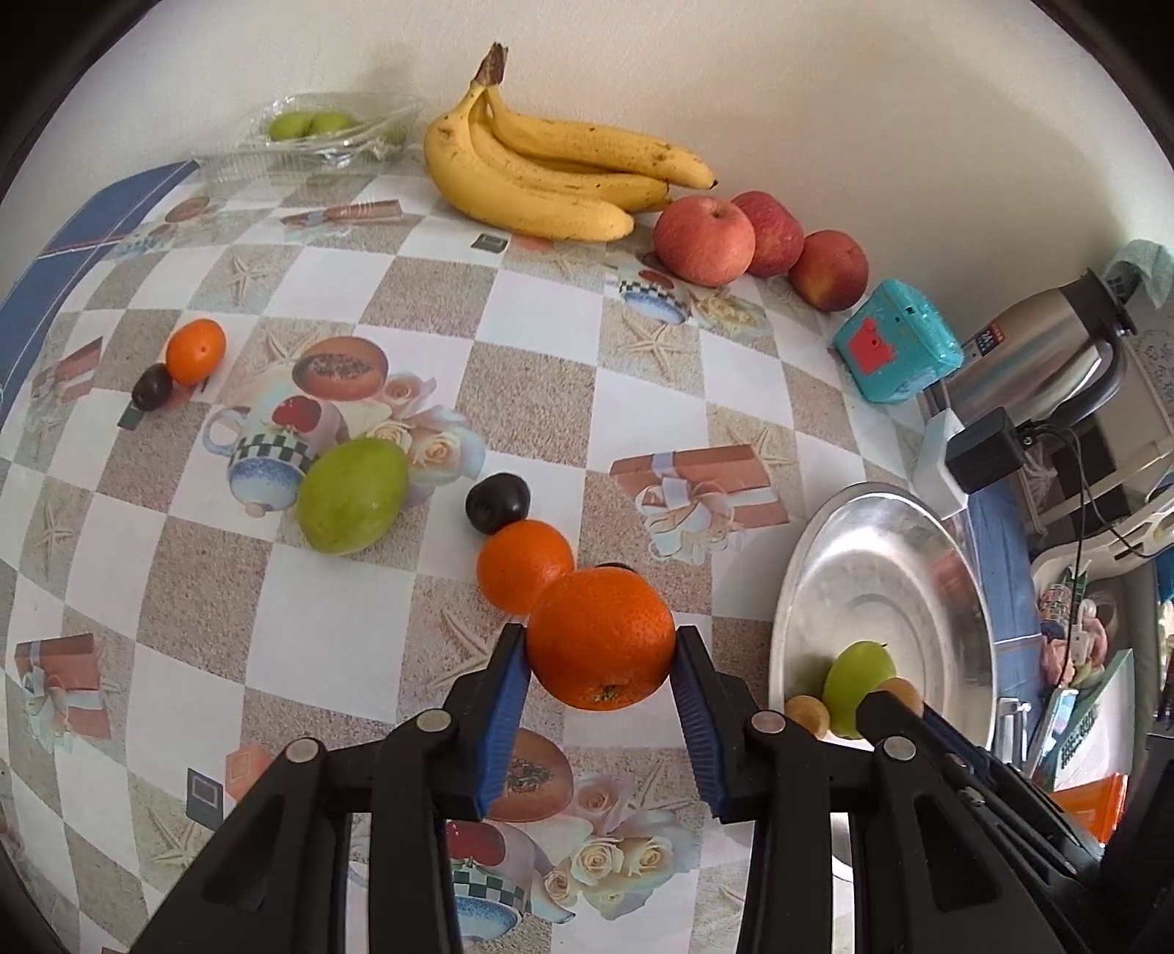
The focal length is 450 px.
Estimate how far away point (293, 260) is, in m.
0.202
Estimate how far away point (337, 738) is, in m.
0.137
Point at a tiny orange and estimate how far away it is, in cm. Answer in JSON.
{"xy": [523, 558], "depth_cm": 15.5}
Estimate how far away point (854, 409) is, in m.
0.306
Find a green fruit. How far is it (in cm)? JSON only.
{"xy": [352, 494], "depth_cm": 14.2}
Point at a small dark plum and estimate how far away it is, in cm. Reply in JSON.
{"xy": [499, 501], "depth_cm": 17.0}
